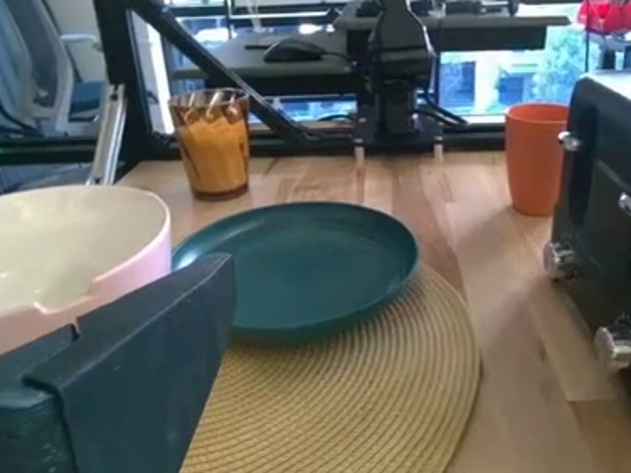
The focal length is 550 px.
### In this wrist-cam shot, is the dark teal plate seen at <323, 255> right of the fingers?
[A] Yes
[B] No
[B]

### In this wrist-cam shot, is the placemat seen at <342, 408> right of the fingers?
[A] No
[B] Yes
[A]

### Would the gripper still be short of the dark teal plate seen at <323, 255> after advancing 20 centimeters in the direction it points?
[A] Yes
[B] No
[A]

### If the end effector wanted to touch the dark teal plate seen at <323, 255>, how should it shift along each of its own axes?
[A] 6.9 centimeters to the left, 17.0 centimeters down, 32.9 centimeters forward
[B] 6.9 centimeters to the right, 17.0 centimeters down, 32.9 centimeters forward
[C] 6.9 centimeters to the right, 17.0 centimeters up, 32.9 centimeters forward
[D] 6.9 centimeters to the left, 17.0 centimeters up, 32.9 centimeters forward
[A]

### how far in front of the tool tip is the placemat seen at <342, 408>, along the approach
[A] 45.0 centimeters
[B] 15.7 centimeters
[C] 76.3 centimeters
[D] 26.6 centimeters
[B]

